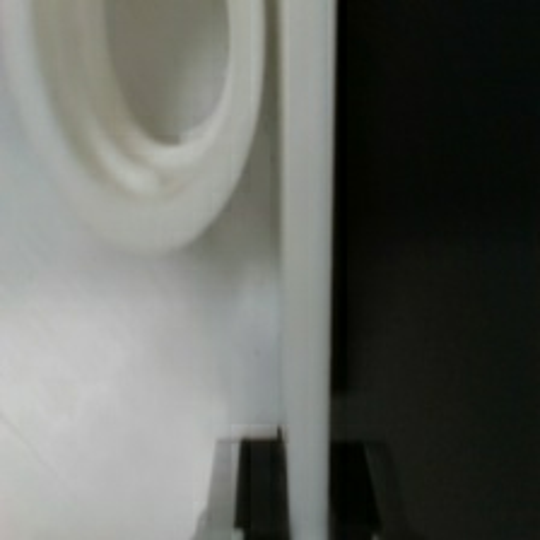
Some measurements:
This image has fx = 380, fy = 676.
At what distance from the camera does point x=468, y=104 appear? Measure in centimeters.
8.0 cm.
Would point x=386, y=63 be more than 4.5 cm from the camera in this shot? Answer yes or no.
Yes.
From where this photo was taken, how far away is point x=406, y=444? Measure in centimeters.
9.8 cm.
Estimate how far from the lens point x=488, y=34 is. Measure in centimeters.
7.7 cm.
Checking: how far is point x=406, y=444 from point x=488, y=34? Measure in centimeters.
5.7 cm.
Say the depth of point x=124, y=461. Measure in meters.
0.109 m.
